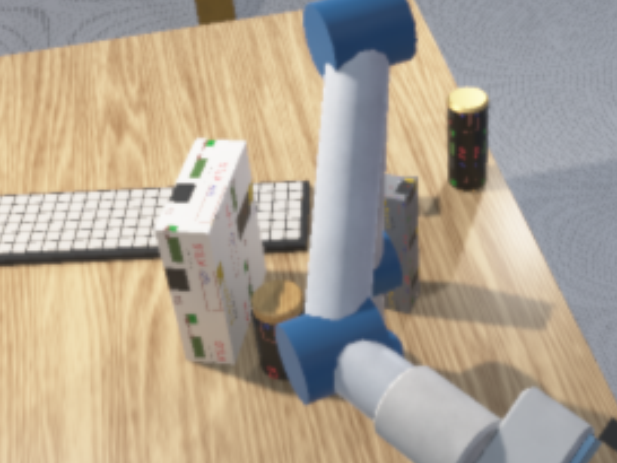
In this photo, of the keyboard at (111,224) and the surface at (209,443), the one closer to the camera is the surface at (209,443).
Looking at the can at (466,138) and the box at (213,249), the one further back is the can.
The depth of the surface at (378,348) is 0.81 m.
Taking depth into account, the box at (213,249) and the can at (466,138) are 0.40 m apart.
